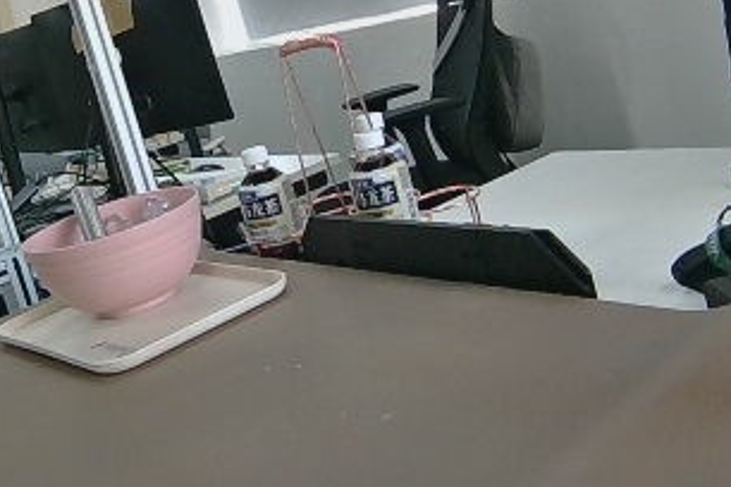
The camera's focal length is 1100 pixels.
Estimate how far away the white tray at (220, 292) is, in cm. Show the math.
Actual size ≈ 25.9 cm
Opposite edges: (30, 350), (282, 284)
Size in pixels = √((282 − 30)² + (350 − 284)²) = 260 px
Depth = focal length × actual size / size in pixels = 1100 × 25.9 / 260 = 109.6 cm
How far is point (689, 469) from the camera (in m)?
0.56
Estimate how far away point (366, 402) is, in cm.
76.4
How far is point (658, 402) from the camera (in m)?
0.64
